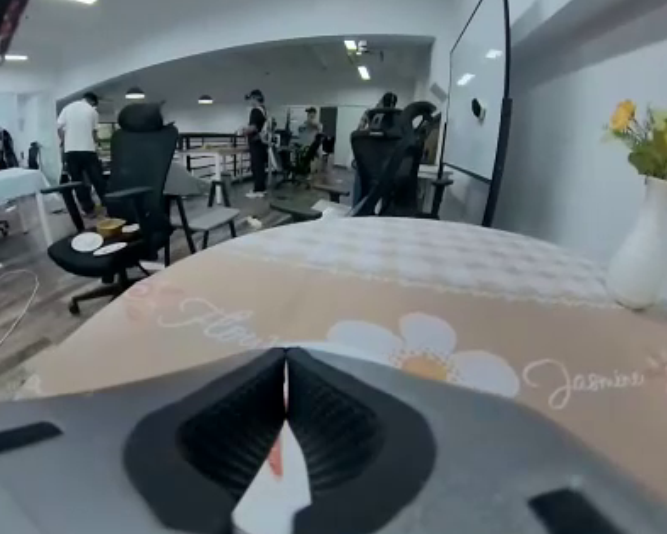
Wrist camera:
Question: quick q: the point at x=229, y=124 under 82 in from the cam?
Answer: nope

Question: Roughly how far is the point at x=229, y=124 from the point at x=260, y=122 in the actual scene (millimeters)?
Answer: about 1779 mm

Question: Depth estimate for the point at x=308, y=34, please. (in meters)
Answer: about 2.21 m

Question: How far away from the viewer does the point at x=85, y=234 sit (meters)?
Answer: about 0.93 m

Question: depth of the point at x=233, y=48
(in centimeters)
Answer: about 243 cm

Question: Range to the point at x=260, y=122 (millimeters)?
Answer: about 3248 mm

